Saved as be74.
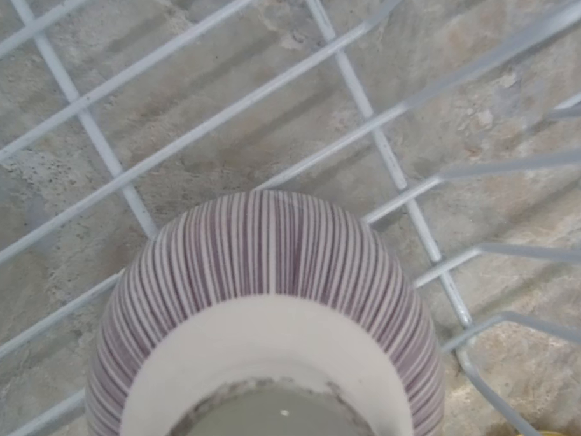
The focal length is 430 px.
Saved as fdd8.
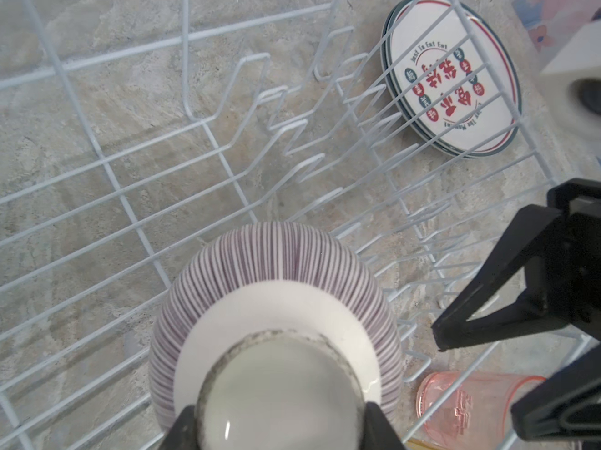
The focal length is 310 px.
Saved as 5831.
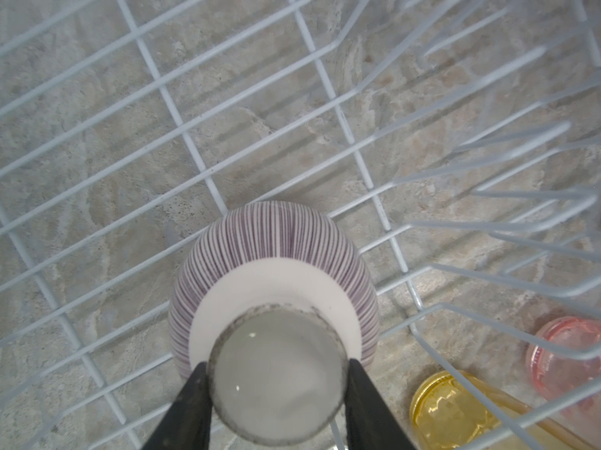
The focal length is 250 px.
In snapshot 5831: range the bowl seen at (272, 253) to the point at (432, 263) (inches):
5.1
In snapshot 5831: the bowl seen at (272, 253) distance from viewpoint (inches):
4.1
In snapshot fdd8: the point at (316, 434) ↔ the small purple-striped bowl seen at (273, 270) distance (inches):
2.0
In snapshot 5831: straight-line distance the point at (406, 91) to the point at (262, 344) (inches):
6.6
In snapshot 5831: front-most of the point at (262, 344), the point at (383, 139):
point at (262, 344)
